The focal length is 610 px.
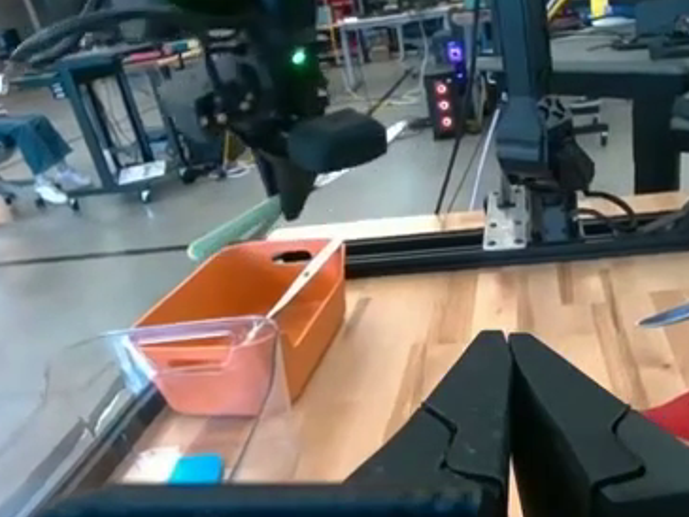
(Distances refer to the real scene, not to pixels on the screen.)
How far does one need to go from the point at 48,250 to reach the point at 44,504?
369.4 cm

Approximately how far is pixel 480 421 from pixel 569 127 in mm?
619

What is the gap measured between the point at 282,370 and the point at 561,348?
24.0 cm

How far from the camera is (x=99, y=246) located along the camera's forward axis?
3.761 meters

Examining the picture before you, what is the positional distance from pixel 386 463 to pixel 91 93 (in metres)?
4.553

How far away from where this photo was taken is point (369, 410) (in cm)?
50.9

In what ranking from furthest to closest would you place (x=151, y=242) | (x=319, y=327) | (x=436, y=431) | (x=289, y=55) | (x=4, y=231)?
(x=4, y=231) → (x=151, y=242) → (x=319, y=327) → (x=289, y=55) → (x=436, y=431)

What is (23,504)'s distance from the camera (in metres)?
0.486

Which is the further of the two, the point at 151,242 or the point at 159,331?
the point at 151,242

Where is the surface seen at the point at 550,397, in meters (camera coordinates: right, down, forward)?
(0.027, 0.018, 0.077)

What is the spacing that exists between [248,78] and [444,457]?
0.404 m

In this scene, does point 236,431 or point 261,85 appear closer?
point 261,85

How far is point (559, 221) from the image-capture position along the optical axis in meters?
0.663

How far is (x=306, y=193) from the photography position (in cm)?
50.2

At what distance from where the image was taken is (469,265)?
0.693 meters

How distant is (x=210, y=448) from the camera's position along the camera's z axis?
0.510 meters

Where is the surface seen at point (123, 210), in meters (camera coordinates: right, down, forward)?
(-1.406, -0.315, 4.273)

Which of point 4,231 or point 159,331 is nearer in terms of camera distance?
point 159,331

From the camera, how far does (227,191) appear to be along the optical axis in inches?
165.55

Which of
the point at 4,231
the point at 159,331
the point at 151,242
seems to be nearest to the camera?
the point at 159,331

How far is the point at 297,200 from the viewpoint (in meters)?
0.505

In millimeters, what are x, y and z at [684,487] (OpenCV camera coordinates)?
(32, 22, 53)

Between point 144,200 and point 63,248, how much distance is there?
675mm
